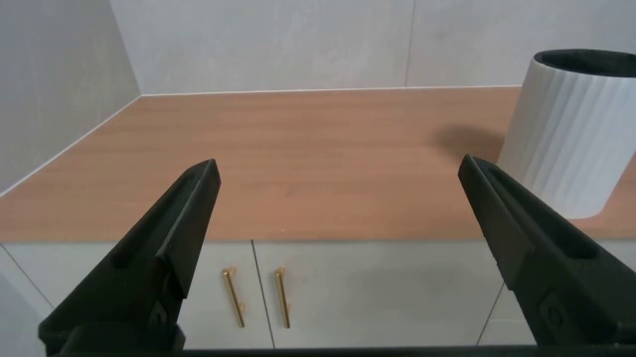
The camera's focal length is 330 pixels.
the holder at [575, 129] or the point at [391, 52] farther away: the point at [391, 52]
